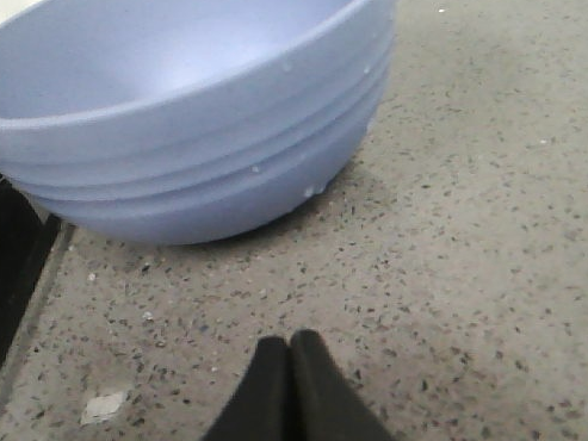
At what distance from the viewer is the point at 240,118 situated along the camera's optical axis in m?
0.14

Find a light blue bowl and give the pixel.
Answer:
(180, 88)

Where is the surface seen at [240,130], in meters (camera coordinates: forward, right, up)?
(0.142, -0.013, 0.022)

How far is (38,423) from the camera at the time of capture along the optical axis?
0.534ft

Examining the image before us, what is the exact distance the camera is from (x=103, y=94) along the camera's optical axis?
0.24m

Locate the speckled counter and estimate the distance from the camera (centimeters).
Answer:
(502, 243), 17.4 centimeters

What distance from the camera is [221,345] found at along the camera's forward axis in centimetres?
16.9

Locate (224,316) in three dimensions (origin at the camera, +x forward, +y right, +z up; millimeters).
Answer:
(178, -21, -29)

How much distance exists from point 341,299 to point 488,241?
4.8cm

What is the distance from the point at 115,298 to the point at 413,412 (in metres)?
0.11

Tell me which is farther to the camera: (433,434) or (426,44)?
(426,44)

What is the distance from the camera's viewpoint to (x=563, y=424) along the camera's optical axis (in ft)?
0.42

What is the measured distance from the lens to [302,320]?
0.17m

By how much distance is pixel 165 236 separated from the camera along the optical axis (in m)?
0.17

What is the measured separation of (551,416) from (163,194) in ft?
0.35

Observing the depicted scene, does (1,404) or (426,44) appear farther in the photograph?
(426,44)

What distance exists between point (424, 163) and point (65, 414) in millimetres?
144

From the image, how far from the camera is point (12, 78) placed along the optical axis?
209 mm

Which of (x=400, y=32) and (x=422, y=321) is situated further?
(x=400, y=32)
